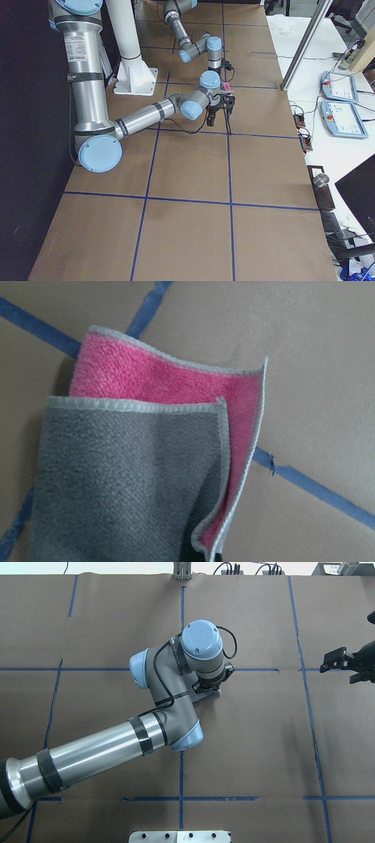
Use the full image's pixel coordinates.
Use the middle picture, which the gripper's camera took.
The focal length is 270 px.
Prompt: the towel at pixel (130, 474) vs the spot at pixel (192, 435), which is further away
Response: spot at pixel (192, 435)

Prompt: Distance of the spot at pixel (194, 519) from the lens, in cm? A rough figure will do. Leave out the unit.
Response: 15

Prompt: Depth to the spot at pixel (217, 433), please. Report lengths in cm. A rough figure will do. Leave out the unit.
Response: 17

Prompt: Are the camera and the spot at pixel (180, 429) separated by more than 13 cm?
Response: Yes

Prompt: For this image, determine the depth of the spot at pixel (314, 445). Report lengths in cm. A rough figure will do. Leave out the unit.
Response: 21

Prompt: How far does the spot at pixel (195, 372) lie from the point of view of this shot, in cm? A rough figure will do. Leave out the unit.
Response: 18

